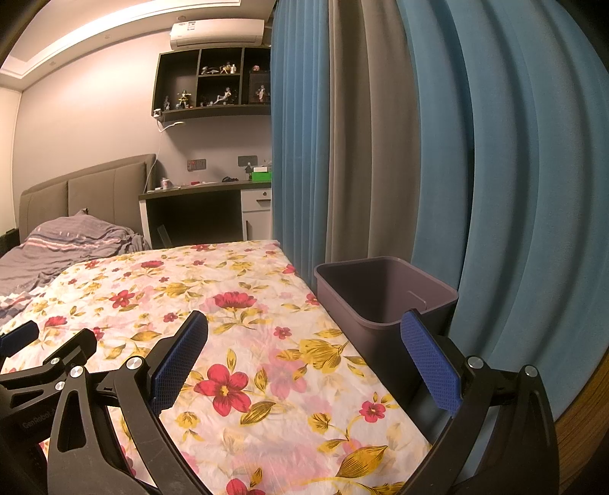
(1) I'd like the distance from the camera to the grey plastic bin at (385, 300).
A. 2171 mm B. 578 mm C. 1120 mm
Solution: B
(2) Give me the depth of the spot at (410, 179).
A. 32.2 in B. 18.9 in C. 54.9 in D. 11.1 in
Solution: B
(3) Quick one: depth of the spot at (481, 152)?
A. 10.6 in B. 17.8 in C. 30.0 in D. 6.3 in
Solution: A
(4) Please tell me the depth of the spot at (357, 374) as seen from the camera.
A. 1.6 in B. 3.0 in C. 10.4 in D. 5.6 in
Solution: C
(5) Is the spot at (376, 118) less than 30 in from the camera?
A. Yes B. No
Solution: A
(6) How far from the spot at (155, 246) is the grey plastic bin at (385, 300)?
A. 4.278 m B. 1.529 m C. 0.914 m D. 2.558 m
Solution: B
